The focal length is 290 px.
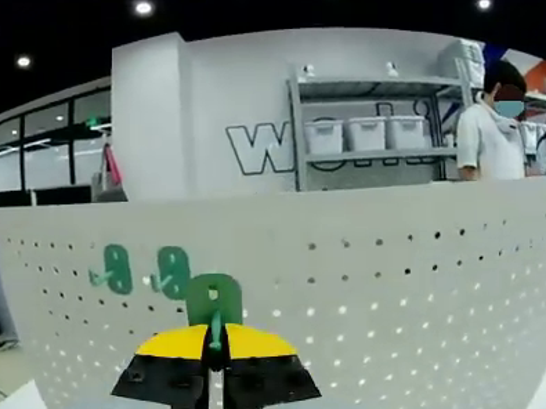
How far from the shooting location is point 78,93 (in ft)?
9.72

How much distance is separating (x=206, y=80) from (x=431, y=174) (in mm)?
2382

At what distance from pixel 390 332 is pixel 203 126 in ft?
8.66

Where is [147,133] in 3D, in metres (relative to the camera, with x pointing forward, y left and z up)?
(2.331, 1.087, 0.626)

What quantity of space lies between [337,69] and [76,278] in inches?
110.72

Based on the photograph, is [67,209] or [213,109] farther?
[213,109]

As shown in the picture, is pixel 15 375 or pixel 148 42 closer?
pixel 15 375

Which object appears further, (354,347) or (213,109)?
(213,109)

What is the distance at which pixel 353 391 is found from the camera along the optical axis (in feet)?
0.72

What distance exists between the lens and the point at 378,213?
204 mm

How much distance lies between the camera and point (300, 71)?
1992 mm

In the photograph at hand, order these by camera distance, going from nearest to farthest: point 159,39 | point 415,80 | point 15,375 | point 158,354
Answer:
point 158,354
point 15,375
point 415,80
point 159,39

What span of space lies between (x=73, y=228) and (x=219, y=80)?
266.3cm

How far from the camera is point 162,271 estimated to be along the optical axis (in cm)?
21.4

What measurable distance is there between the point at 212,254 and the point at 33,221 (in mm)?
187

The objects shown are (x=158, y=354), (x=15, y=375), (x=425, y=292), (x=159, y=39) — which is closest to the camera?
(x=158, y=354)

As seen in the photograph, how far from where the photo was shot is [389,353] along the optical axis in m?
0.22

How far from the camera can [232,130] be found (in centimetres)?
260.6

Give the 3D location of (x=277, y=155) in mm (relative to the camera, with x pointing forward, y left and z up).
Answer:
(2623, -43, 441)

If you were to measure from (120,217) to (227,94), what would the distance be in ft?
8.54

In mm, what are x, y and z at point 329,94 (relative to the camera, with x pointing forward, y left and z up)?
(2332, -508, 914)

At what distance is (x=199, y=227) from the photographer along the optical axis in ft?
0.69

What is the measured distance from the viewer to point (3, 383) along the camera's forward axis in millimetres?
933
